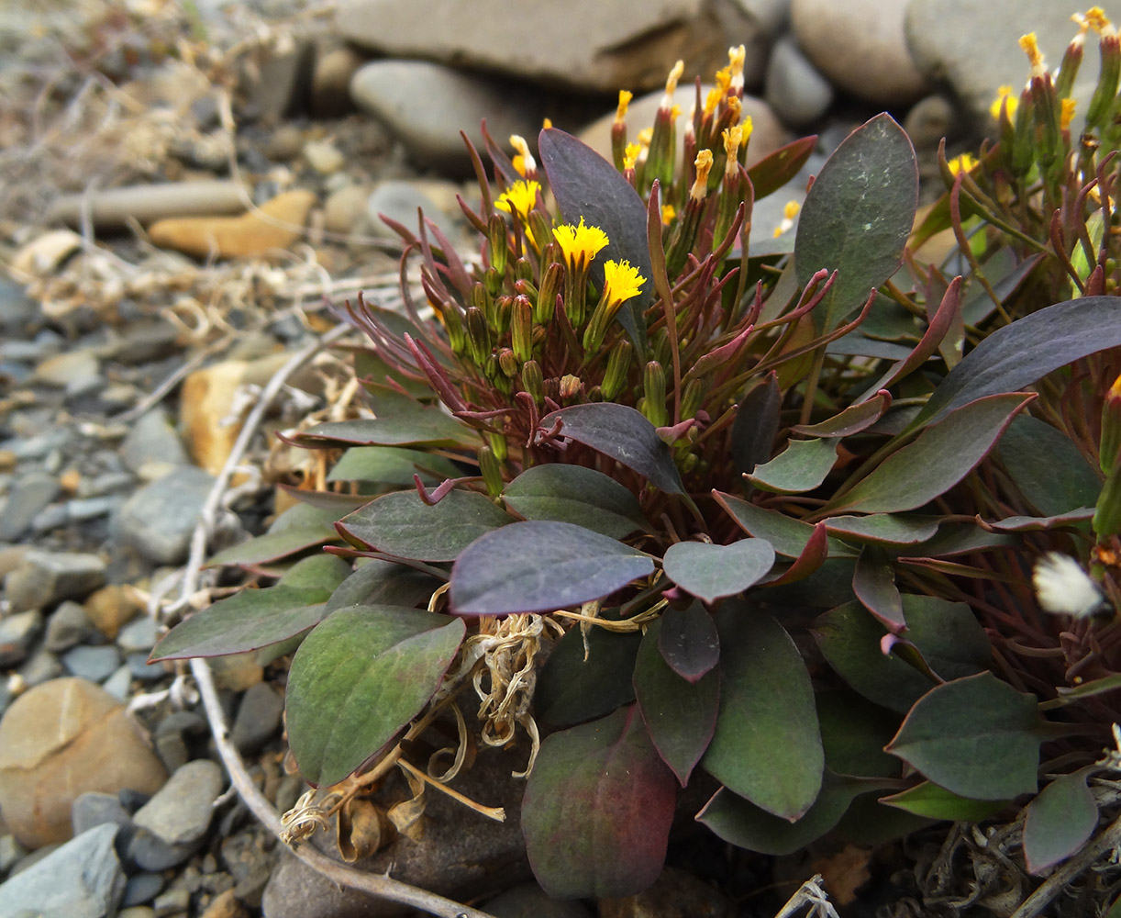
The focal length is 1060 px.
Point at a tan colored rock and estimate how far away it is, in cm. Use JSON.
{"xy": [238, 229], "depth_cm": 35.2}
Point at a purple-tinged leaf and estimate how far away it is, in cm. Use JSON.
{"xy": [859, 218], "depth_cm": 15.8}
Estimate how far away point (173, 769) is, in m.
0.198
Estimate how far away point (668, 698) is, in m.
0.139
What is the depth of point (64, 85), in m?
0.425
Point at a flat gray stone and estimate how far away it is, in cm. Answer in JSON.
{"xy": [183, 803], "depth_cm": 18.7}
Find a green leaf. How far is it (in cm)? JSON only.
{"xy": [602, 211], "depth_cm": 15.8}
